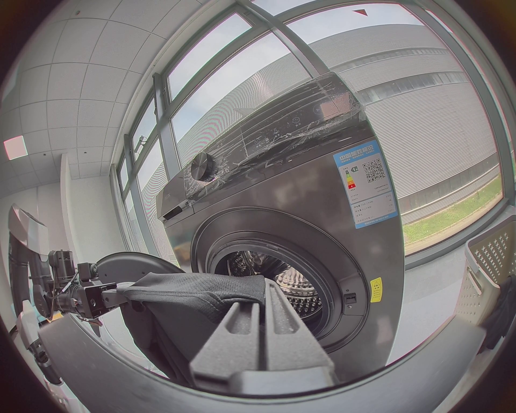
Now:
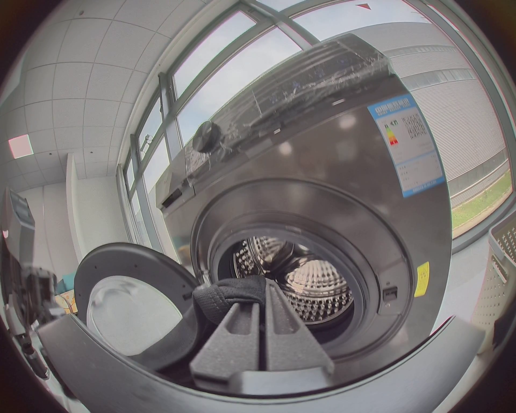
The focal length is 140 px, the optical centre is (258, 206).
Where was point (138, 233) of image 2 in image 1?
[132, 233]
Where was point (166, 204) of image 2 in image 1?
[167, 217]
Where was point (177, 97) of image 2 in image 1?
[172, 99]
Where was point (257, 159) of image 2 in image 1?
[244, 192]
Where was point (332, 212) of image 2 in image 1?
[301, 236]
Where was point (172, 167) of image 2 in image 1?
[172, 186]
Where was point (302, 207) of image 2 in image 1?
[279, 231]
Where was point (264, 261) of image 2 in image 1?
[255, 264]
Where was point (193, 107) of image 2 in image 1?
[187, 110]
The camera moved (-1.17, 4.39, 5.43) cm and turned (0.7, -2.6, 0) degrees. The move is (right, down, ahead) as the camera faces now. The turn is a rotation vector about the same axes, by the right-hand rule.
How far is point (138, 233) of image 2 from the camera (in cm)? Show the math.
In image 1: (132, 233)
Lens distortion: too large to triangulate
Estimated depth ~ 259.4 cm
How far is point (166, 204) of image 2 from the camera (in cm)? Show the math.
In image 1: (167, 217)
Lens distortion: too large to triangulate
Estimated depth ~ 34.4 cm
